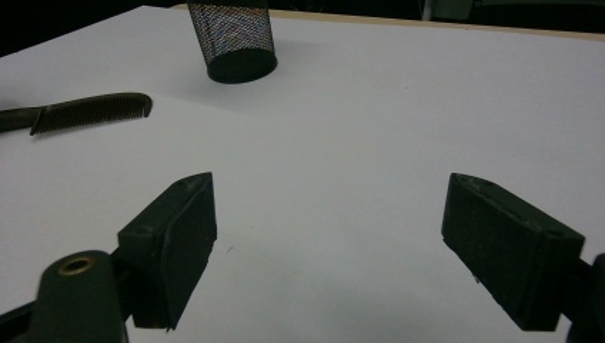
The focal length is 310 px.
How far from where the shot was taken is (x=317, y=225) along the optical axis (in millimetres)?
194

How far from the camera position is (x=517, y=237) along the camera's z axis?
0.07m

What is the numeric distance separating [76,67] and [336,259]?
0.44 meters

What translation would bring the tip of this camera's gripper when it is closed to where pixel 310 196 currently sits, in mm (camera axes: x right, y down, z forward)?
(-3, 8, 99)

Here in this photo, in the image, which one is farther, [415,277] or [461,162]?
[461,162]

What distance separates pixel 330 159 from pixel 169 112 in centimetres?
17.6

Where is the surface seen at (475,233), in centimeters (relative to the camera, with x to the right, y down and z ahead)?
(4.8, 1.7, 8.4)

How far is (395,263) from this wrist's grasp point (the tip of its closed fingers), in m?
0.08

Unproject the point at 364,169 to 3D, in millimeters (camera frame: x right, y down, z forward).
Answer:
(46, -2, 226)

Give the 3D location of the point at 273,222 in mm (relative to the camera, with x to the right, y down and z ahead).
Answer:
(-18, 32, 198)

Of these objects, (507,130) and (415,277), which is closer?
(415,277)

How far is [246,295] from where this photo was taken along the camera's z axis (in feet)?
0.54

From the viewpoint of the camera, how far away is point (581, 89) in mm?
275

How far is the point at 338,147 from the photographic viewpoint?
0.24 m

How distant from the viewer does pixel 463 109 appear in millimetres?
269

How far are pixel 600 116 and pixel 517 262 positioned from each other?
0.873ft

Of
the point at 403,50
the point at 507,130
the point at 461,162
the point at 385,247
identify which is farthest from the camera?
the point at 403,50

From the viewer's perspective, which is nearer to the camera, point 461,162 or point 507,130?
point 461,162

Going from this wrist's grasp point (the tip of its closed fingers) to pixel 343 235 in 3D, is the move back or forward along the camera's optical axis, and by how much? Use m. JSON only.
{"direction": "forward", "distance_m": 0.075}

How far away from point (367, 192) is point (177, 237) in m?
0.16

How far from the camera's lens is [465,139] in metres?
0.24

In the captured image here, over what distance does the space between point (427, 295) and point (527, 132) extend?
0.551 feet

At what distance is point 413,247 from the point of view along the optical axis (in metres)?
0.18

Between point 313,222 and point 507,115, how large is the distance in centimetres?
19.3

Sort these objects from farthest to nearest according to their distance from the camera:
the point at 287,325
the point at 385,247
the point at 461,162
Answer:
the point at 461,162, the point at 385,247, the point at 287,325

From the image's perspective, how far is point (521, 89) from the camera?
28.4 cm

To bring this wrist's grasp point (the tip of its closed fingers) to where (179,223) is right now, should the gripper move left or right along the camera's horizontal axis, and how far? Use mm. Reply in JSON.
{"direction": "left", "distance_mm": 37}
